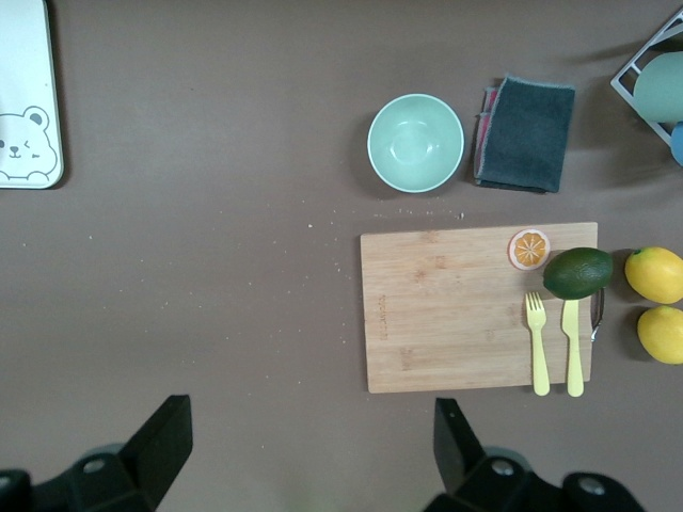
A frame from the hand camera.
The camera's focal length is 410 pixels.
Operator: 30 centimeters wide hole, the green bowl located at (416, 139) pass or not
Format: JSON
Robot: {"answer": true}
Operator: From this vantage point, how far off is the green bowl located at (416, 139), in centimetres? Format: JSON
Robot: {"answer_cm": 55.2}
